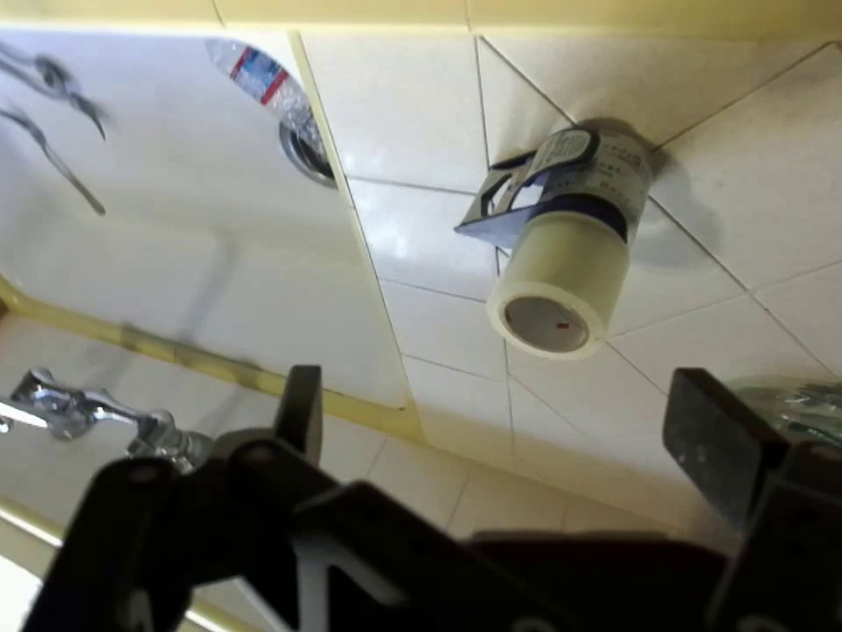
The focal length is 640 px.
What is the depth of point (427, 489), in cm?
72.1
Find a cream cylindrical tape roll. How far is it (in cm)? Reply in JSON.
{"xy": [567, 269], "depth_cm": 29.7}
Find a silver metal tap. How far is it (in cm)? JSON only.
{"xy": [64, 420], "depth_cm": 83.1}
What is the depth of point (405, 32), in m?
0.343
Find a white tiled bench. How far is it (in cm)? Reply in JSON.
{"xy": [839, 157], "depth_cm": 29.4}
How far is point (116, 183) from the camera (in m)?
0.968
